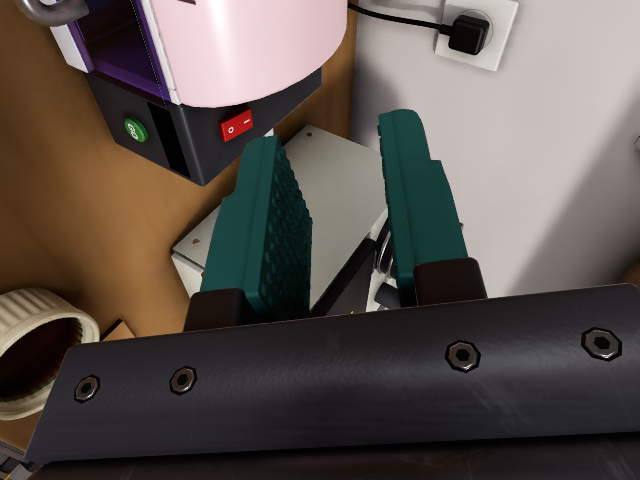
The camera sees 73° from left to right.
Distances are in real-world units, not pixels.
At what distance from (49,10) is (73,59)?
2.48 inches

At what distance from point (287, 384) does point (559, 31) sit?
1.835 ft

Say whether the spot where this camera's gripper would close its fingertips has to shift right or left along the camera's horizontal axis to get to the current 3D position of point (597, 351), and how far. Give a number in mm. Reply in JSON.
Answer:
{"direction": "right", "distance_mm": 30}

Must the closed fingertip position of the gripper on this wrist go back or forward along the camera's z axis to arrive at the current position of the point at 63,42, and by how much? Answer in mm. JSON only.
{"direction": "forward", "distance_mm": 134}

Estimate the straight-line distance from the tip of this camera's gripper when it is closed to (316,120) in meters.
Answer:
0.518

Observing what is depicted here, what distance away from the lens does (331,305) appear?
0.421m

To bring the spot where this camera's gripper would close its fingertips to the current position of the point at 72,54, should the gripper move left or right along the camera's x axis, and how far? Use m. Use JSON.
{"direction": "left", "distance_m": 0.160}

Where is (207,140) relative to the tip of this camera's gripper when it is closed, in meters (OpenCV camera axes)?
(-0.082, -0.047, 0.160)

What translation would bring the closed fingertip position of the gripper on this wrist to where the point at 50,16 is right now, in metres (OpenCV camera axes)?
(-0.140, -0.091, 0.083)

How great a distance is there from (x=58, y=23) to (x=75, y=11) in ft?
0.036

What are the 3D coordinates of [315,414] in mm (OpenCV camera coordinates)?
(-1, 24, 60)

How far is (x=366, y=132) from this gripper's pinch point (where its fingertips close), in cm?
63.3

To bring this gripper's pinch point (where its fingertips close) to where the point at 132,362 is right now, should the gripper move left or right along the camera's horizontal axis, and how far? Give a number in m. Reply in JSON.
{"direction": "left", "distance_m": 0.038}

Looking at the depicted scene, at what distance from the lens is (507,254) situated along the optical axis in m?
0.744

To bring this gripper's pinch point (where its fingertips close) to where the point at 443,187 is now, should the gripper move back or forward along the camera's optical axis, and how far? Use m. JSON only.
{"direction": "back", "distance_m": 0.040}

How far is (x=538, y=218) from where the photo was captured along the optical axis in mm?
661

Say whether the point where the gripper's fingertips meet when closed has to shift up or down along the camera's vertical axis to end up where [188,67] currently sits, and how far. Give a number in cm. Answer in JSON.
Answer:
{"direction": "up", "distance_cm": 7.3}

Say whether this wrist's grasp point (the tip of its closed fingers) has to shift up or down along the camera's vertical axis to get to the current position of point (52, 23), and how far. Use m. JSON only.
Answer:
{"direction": "up", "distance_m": 0.089}

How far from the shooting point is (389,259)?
51.9 centimetres

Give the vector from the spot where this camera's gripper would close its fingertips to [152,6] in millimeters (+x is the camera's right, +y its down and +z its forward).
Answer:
(-89, -95, 82)
